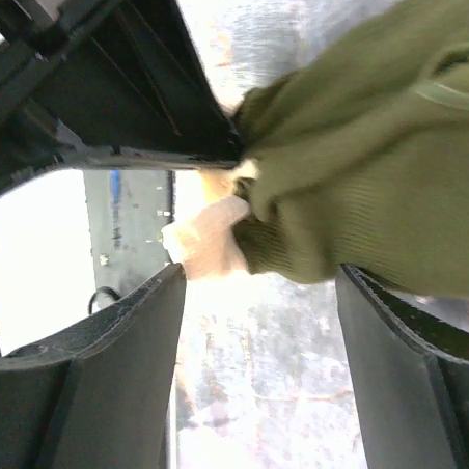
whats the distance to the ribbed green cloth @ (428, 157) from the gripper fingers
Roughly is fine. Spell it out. three inches
